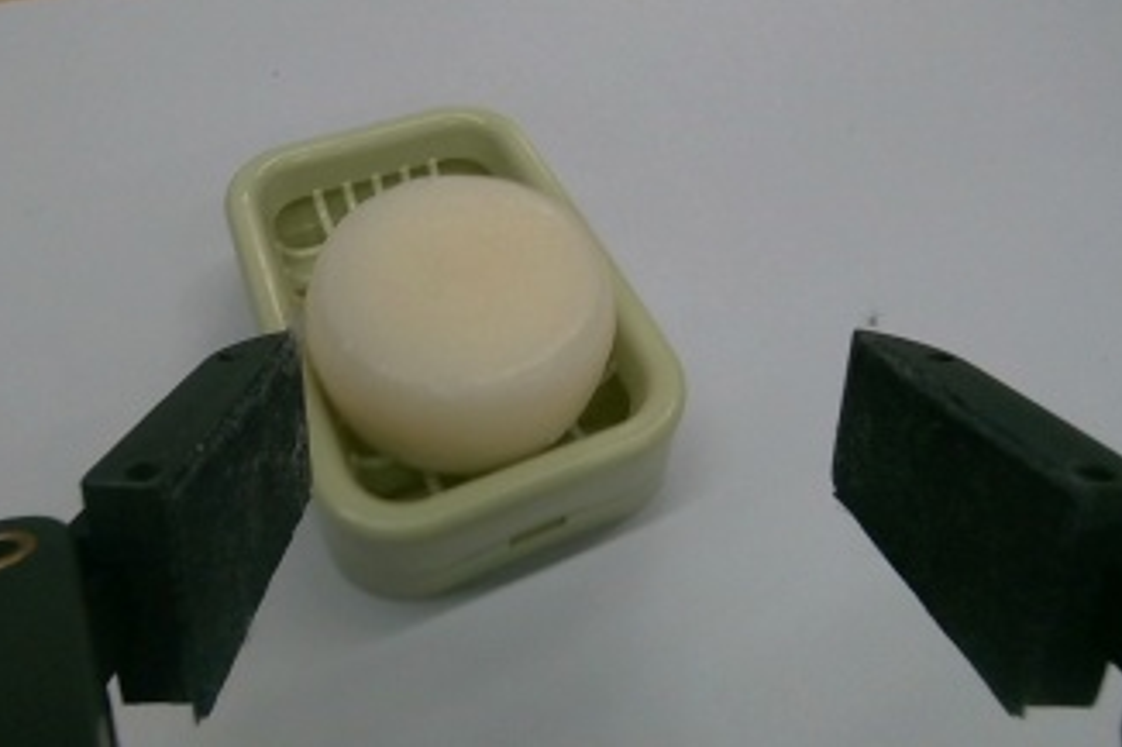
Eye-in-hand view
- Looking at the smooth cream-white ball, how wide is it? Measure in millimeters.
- ~66 mm
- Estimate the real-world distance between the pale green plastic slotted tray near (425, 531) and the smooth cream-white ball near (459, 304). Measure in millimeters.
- ~46 mm
